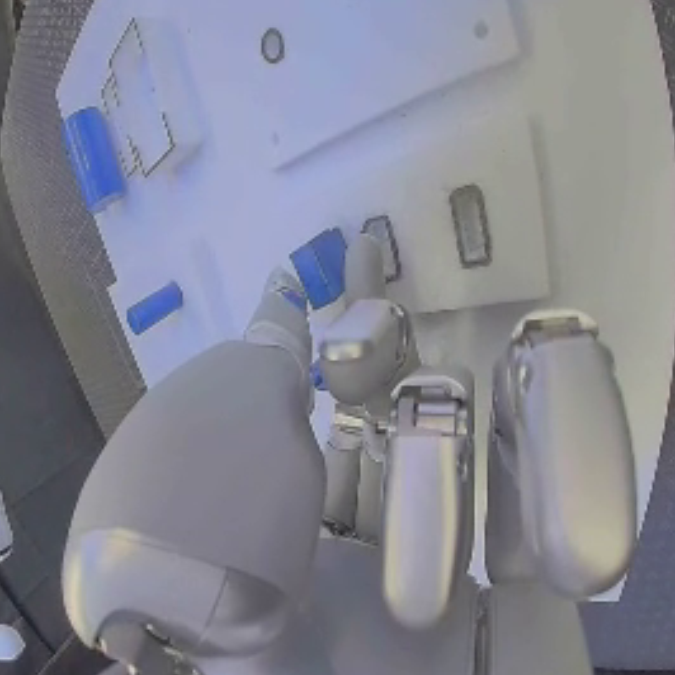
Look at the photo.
1. Give me the range from the camera to pixel (392, 26). In m, please. Digits only.
0.102
2. Compared with pixel (140, 282), is pixel (549, 298) closer to the camera? True or false?
True
3. Work out how far pixel (475, 209) is from the camera's viewpoint. In m, please. Digits only.
0.112
4. distance camera pixel (128, 102)
In m, please. Digits only.
0.163
5. Distance from camera to pixel (102, 163): does it exceed 0.085 m? True or false?
True
